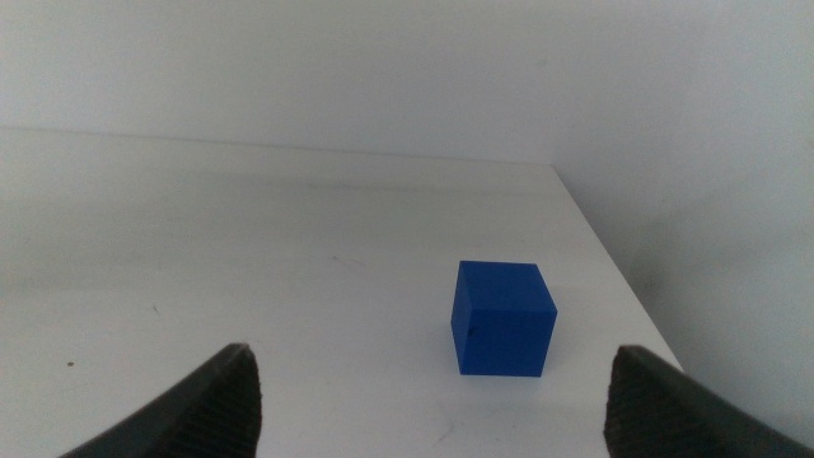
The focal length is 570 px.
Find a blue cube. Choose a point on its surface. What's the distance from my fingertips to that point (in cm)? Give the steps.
Where the fingertips would meet: pixel (433, 387), depth ≈ 11.9 cm
Blue cube: pixel (501, 317), depth ≈ 32.3 cm
Ahead = object depth − fingertip depth = 32.3 − 11.9 = 20.4 cm
Right of the fingertips ≈ 5.1 cm
Down from the fingertips ≈ 1.6 cm
Distance = √(ahead² + right² + down²) = √(20.4² + 5.1² + 1.6²) = 21.1 cm
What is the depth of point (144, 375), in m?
0.323
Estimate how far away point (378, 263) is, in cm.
44.5
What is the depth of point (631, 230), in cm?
69.5
